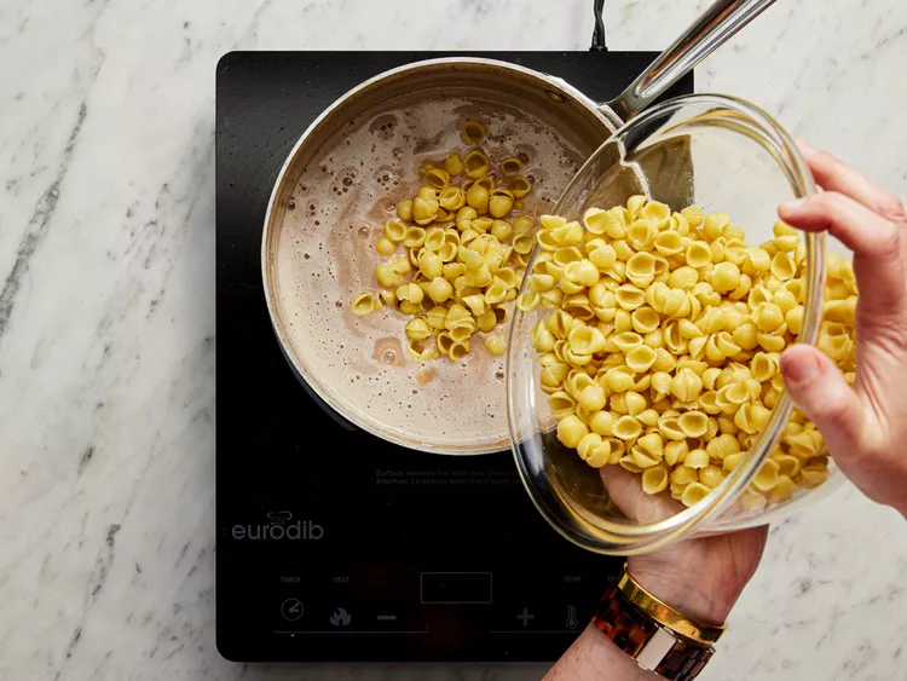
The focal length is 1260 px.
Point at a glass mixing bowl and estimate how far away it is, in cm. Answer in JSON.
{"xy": [677, 178], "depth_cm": 65.7}
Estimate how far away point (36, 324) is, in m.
0.805
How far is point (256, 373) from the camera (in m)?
0.757
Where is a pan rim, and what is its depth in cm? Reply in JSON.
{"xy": [272, 231], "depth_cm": 70.6}
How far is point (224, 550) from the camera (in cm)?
75.8
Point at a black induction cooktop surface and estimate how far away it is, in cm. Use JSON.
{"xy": [352, 488], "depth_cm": 75.8}
